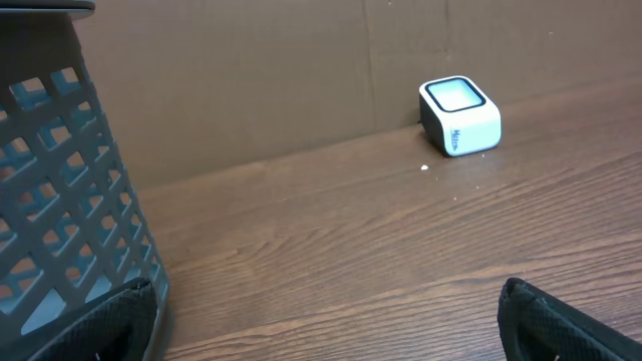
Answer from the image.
How far into the scene is point x=247, y=83, counting from the camera?
[1] 57.9cm
[2] 26.5cm
1
Judge whether point x=451, y=319 lies more than 54cm away from the camera.
[1] No
[2] Yes
1
Which one is deeper in the image, point x=77, y=88 or point x=370, y=269?
[1] point x=370, y=269
[2] point x=77, y=88
1
Estimate the distance between the camera and point x=39, y=105.
[1] 17.3cm
[2] 9.7cm
1
Depth reading at point x=83, y=173?
[1] 7.5cm
[2] 12.3cm
[3] 20.1cm
3
What is the depth value of point x=353, y=286?
[1] 45.7cm
[2] 32.0cm
[3] 15.7cm
[4] 22.5cm
2
